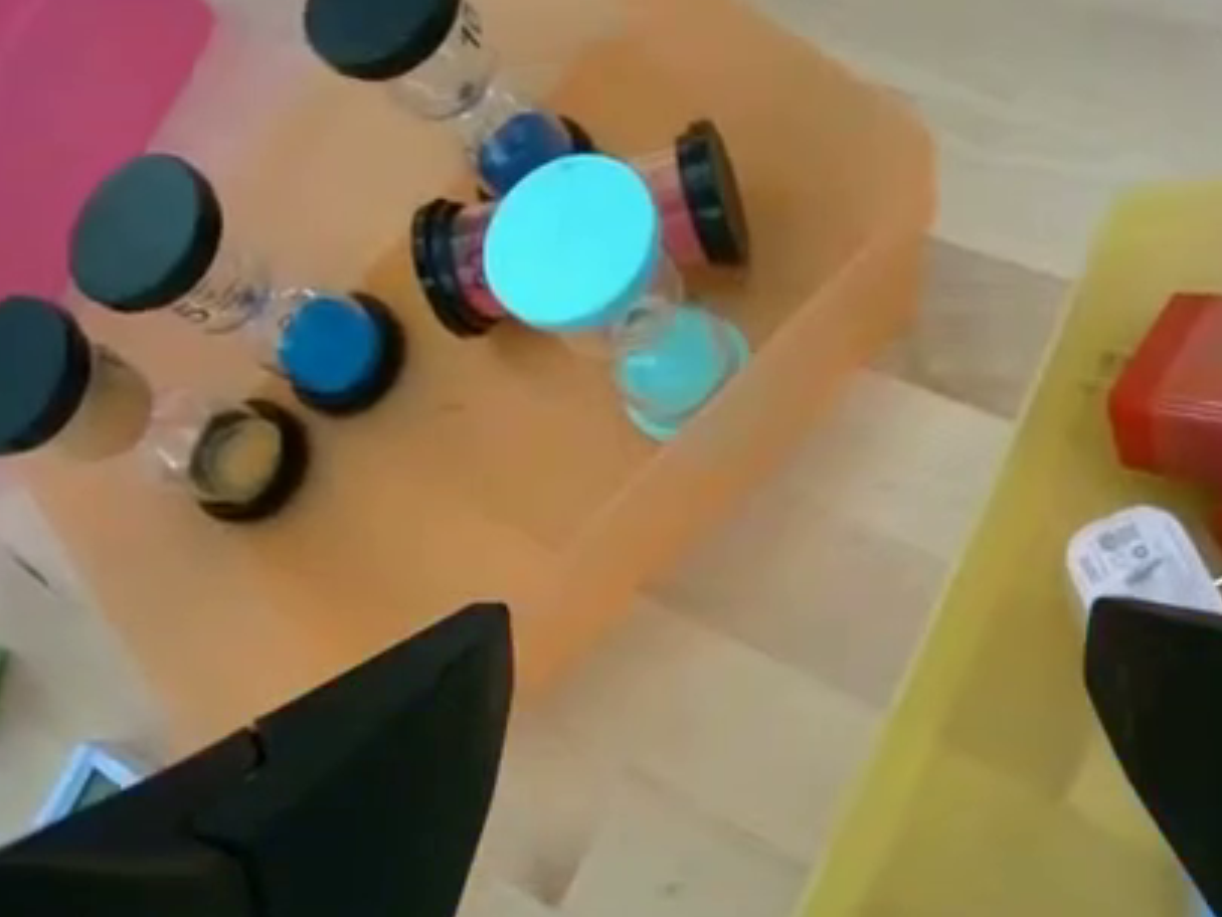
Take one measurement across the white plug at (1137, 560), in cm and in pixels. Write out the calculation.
True size ≈ 2.9 cm
Edge pixels: (1066, 564), (1202, 558)
Size in pixels = √((1202 − 1066)² + (564 − 558)²) = 136 px
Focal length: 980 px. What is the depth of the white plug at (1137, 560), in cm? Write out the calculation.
Distance from the camera = focal length × true size / size in pixels = 980 × 2.9 / 136 = 20.9 cm
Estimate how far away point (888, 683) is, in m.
0.280
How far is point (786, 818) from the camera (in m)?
0.277
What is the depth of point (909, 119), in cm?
24.6
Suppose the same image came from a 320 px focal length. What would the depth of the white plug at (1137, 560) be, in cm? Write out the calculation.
Distance from the camera = focal length × true size / size in pixels = 320 × 2.9 / 136 = 6.8 cm
